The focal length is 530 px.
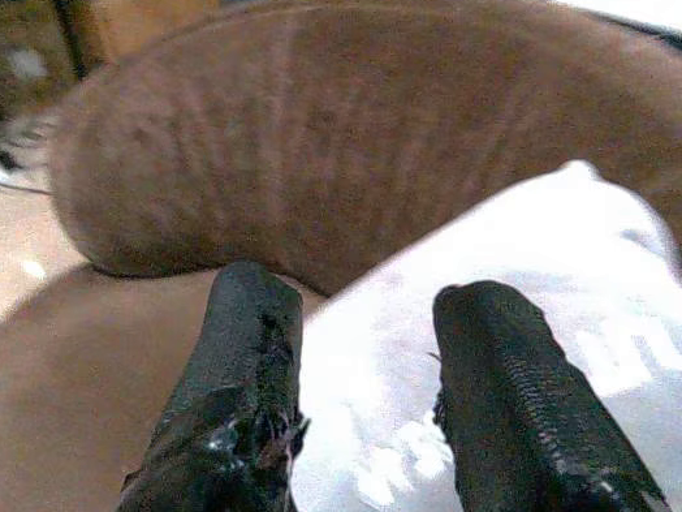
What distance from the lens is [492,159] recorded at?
48.7 cm

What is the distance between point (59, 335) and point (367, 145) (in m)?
0.440

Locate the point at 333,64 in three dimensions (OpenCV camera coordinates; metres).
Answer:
(-0.008, -0.218, 0.598)

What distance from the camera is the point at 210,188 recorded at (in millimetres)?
683

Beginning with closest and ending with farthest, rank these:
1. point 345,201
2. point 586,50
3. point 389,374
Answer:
point 389,374
point 586,50
point 345,201

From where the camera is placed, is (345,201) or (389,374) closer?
(389,374)

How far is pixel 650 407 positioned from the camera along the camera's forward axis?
8.07 inches

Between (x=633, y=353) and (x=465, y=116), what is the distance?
0.341 meters

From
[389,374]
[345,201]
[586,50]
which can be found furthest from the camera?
[345,201]

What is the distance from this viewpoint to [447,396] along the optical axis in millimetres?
94

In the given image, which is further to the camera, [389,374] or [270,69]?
[270,69]

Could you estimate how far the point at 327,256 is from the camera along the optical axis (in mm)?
656

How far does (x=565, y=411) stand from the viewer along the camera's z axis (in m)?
0.064

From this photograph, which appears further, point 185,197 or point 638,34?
point 185,197

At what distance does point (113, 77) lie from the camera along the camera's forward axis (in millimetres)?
647

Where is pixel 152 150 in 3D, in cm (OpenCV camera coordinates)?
(-23.6, -13.2, 65.7)

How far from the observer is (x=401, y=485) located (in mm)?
244

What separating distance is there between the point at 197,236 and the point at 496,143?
1.378 ft

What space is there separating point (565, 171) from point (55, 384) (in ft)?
1.813

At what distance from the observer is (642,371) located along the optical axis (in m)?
0.209

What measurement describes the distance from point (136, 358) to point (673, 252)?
1.759 feet

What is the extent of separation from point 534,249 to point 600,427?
0.748 ft

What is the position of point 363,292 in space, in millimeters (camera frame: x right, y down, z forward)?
(16, 25, 367)
